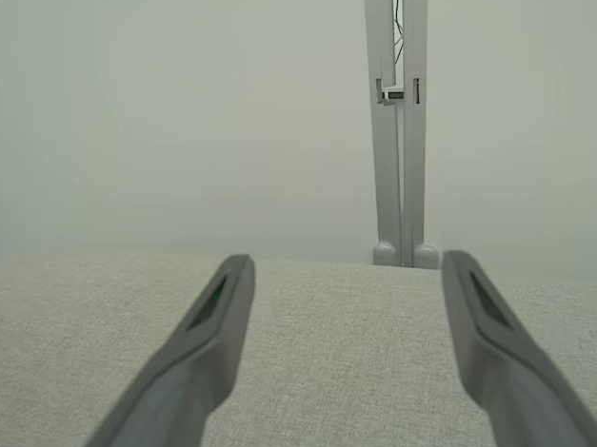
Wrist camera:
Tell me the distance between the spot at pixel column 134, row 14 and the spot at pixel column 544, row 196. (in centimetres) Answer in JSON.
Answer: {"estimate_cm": 67.0}
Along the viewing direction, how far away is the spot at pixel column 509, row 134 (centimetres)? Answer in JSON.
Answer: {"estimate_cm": 61.7}
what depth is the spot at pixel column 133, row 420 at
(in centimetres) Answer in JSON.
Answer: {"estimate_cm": 6.9}
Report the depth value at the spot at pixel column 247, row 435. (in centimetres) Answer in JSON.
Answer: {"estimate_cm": 29.2}
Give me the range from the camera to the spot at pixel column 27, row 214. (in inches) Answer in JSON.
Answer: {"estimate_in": 41.6}
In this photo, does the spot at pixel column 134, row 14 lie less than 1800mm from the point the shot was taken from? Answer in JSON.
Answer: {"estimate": true}
